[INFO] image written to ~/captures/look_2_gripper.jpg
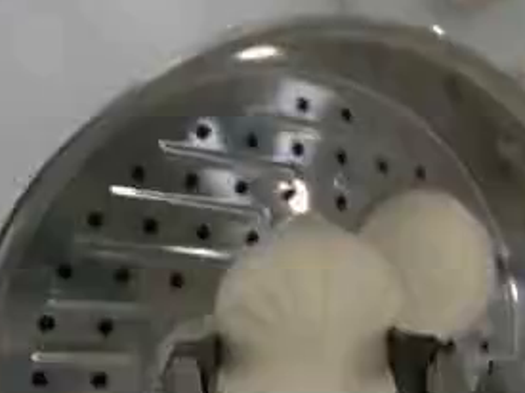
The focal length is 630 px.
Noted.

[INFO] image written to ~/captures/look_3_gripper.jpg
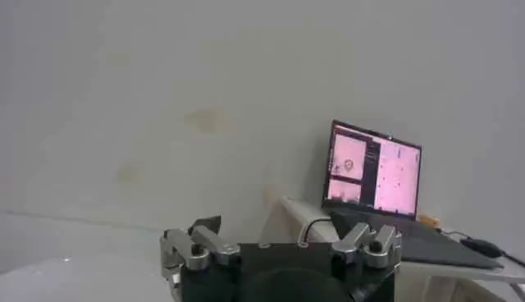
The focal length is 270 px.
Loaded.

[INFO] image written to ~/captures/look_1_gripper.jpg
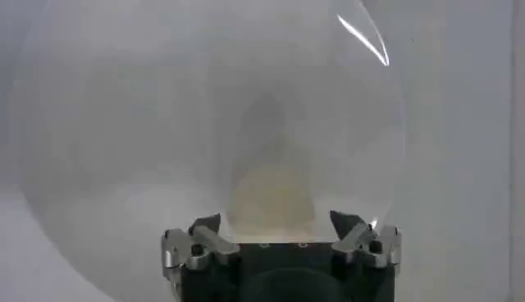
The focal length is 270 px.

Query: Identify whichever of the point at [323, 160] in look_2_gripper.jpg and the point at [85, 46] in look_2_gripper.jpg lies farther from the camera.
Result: The point at [85, 46] in look_2_gripper.jpg.
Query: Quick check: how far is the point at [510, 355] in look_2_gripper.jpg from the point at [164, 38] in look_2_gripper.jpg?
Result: 30.5 cm.
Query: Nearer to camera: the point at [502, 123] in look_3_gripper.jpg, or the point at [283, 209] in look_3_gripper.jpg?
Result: The point at [283, 209] in look_3_gripper.jpg.
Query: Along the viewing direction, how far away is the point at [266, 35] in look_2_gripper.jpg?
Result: 22.9 cm.
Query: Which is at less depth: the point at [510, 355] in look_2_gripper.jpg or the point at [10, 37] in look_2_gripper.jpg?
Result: The point at [510, 355] in look_2_gripper.jpg.
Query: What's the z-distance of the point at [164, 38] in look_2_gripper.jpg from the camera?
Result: 44.1 cm.
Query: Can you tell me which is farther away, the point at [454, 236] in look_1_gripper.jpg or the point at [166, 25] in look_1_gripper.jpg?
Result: The point at [454, 236] in look_1_gripper.jpg.
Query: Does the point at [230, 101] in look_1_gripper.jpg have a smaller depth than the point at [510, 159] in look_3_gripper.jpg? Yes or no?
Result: Yes.
